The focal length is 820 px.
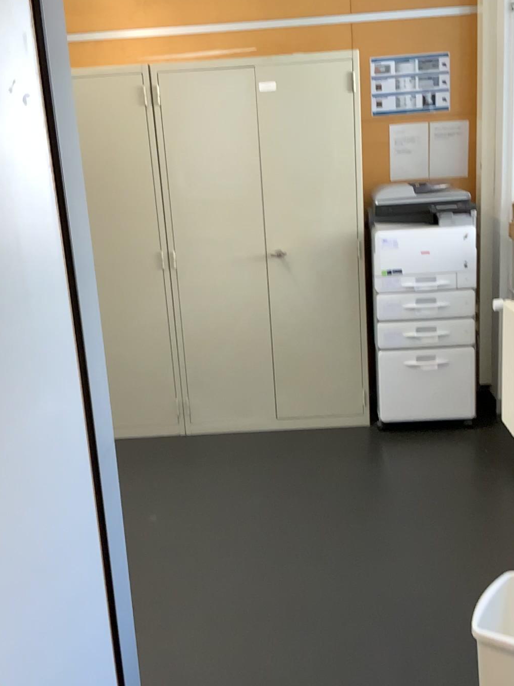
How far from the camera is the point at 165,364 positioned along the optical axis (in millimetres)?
4310

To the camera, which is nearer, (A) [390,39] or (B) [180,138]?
(B) [180,138]

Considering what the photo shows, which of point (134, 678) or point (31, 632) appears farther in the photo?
point (134, 678)

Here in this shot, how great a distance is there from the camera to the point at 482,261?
13.5ft

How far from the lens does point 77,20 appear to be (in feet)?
14.4

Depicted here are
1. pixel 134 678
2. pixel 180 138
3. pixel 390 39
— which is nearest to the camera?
pixel 134 678

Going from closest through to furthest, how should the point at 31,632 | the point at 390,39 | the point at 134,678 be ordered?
the point at 31,632
the point at 134,678
the point at 390,39

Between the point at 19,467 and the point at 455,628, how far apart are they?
5.52 ft

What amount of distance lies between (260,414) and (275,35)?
2.02 meters

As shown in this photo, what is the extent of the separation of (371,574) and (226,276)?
1.83 meters

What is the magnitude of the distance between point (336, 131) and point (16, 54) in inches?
109

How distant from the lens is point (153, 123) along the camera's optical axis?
402 centimetres

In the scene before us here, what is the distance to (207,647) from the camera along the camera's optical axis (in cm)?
254

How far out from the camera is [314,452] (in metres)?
4.06

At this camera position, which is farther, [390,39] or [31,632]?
[390,39]

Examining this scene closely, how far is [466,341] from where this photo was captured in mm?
4075

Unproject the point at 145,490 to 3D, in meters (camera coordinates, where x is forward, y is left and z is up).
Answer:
(3.76, 0.51, -0.68)

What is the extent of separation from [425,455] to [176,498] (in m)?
1.21

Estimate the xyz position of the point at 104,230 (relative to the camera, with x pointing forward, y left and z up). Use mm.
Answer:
(4189, 779, 573)

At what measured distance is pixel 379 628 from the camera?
2.57m

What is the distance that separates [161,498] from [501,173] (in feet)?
7.68

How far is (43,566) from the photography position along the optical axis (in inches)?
58.4

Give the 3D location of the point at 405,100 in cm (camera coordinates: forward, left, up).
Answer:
(438, -80, 131)
